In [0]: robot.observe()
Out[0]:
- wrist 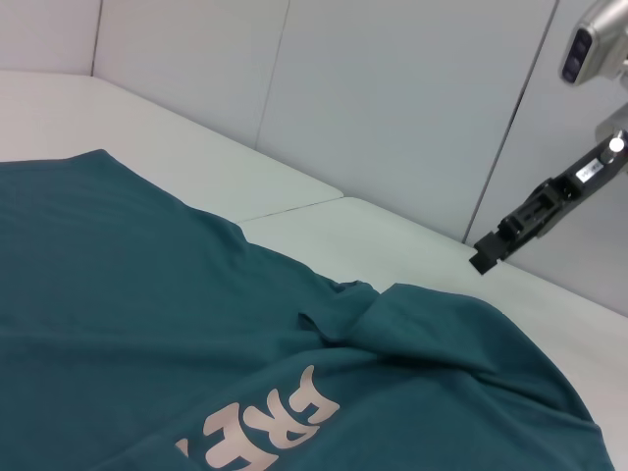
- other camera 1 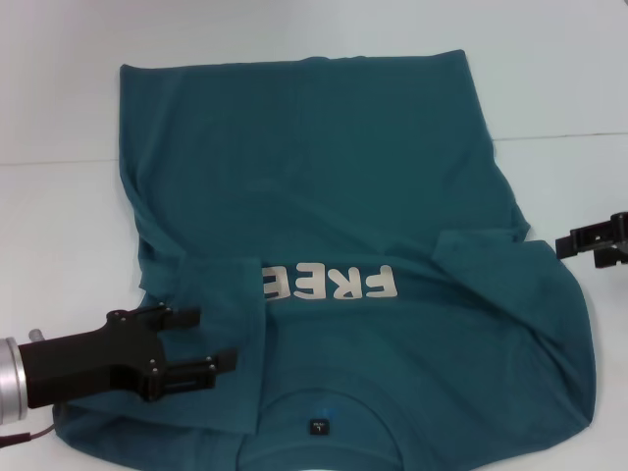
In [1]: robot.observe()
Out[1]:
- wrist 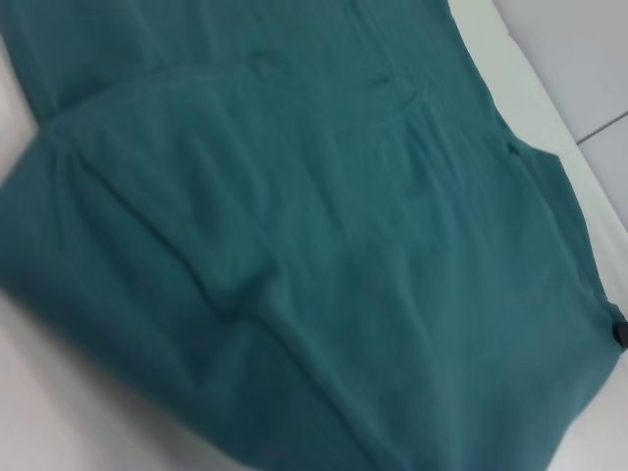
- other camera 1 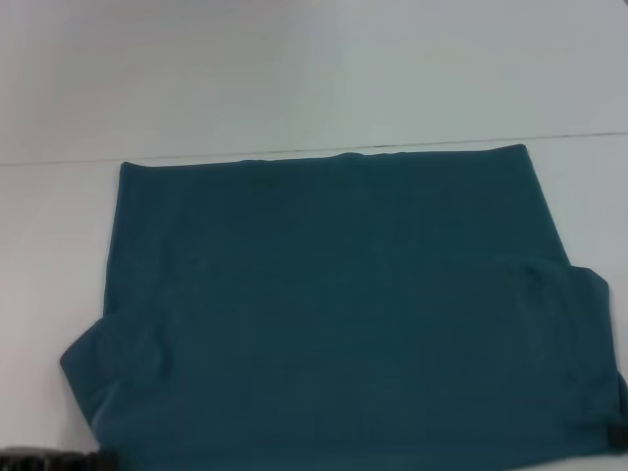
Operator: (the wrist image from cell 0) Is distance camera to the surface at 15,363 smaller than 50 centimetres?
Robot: yes
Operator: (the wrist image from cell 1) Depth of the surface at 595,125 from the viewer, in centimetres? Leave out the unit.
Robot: 84.2
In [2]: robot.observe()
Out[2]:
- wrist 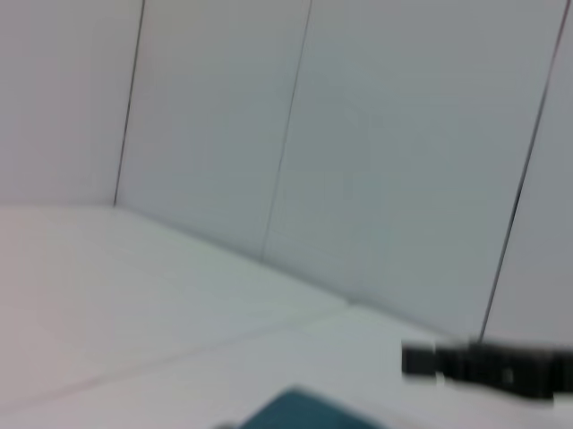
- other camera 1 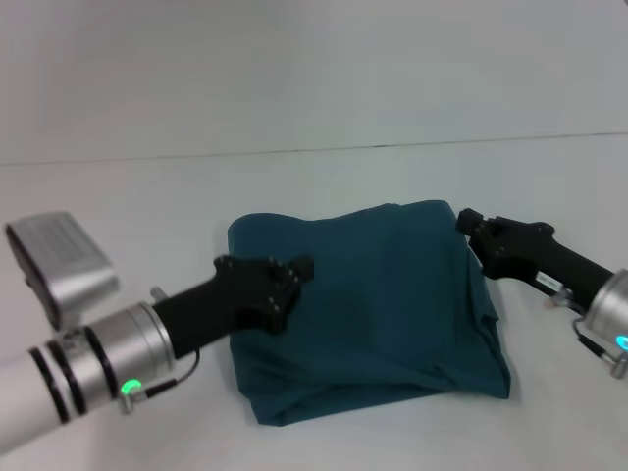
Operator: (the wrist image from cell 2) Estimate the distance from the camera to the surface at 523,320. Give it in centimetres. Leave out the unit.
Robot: 70.7
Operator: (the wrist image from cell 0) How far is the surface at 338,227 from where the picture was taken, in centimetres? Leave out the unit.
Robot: 75.9
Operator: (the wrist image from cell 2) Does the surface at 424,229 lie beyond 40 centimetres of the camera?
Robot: yes
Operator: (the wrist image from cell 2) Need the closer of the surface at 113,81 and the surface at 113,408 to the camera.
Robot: surface at 113,408
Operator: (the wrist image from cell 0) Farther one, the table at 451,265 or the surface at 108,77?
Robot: surface at 108,77
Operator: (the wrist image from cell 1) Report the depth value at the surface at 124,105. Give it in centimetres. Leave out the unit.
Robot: 24.9
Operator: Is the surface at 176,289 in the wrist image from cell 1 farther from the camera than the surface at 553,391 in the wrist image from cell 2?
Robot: no
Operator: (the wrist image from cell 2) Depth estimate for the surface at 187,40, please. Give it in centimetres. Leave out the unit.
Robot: 104.2
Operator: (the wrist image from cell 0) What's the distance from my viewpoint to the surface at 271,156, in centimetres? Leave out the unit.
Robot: 99.3
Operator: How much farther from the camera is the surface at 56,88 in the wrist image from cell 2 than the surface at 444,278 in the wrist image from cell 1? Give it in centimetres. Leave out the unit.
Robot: 62.2
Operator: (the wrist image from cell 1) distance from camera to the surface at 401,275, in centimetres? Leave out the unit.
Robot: 32.7
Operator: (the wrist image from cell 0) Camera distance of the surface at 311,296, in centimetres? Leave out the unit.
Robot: 54.3
